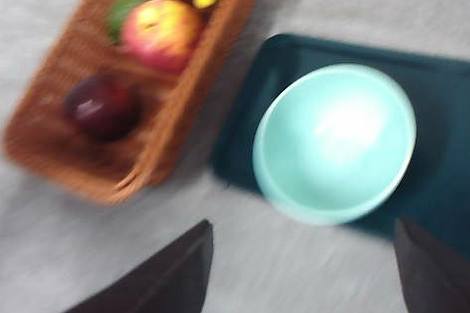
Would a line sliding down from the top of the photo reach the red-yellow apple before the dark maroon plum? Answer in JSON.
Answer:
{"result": "yes"}
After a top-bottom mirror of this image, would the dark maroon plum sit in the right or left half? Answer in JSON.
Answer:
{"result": "left"}
